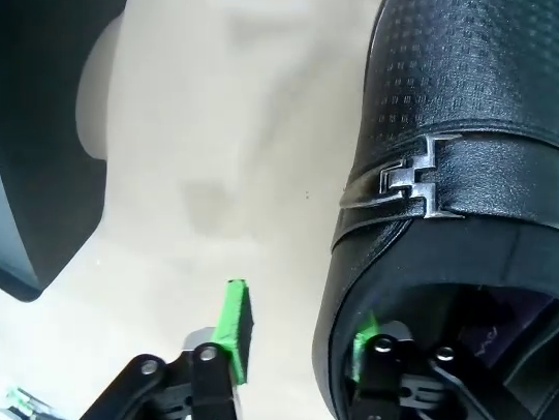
Depth of the spot at <66, 141> from the viewer, in meters? Reply in plain English. Answer: That's 0.152 m.
Range to the spot at <349, 81>, in meters? Reply in plain English. Answer: The spot at <349, 81> sits about 0.157 m away.
Pick the nearer of the spot at <375, 10> and the spot at <421, 260>. Reply in plain English. Answer: The spot at <421, 260>, I think.
